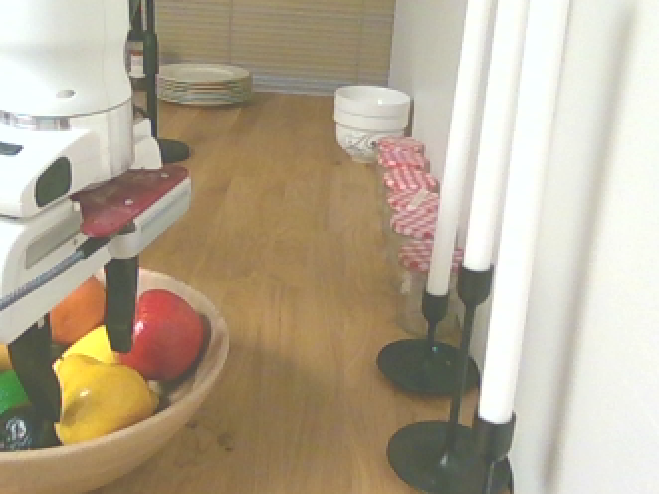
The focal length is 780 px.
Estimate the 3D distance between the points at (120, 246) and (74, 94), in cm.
14.3
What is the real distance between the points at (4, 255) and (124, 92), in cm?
12.0
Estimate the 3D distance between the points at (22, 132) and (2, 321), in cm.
11.0
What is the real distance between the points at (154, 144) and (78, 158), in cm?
11.9
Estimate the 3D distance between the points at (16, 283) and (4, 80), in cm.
11.8
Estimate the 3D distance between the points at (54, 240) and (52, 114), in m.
0.08
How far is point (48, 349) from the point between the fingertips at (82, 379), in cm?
7.6
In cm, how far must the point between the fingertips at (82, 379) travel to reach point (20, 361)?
7.6
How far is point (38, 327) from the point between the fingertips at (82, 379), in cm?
9.7
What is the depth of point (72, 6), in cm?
43.0
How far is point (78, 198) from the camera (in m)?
0.49
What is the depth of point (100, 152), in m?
0.47
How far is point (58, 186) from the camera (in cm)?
44.9
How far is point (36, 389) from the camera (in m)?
0.52
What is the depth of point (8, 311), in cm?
45.3
